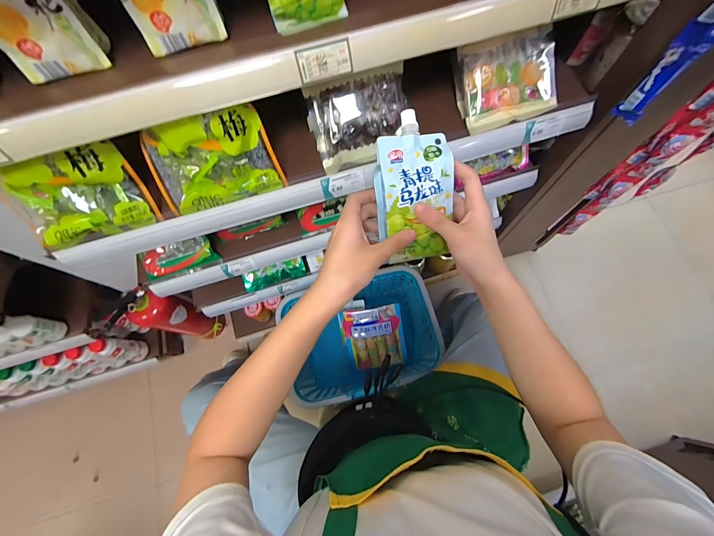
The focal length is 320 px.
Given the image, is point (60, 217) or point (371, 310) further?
point (371, 310)

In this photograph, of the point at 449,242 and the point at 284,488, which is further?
the point at 284,488

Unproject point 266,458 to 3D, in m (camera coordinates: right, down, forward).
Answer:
(-0.167, 0.353, 0.597)

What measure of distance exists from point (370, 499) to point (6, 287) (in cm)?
85.0

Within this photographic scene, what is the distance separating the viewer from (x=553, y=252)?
1.539 m

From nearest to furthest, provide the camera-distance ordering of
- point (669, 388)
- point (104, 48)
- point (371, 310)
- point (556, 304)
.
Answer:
point (104, 48)
point (371, 310)
point (669, 388)
point (556, 304)

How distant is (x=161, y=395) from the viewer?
1.164m

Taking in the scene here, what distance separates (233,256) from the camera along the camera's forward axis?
0.693 metres

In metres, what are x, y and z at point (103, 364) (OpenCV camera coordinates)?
(-0.796, 0.303, 1.011)

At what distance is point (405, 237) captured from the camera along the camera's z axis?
362mm

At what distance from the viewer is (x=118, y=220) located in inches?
18.20

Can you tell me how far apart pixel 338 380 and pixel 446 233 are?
749 millimetres

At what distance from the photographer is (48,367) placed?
0.916m

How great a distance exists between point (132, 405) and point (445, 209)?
174.6 cm

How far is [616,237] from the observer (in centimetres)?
134.8

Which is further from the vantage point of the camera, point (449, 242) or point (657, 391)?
point (657, 391)

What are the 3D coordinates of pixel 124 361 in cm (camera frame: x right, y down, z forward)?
(-74.5, 29.8, 103.0)

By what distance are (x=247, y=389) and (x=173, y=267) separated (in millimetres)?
436

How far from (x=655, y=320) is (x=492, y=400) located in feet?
3.767

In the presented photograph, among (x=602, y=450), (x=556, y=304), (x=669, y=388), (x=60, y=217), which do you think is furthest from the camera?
(x=556, y=304)

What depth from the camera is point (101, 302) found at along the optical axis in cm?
94.8

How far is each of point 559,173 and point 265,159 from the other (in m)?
0.614

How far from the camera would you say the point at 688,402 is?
4.150ft
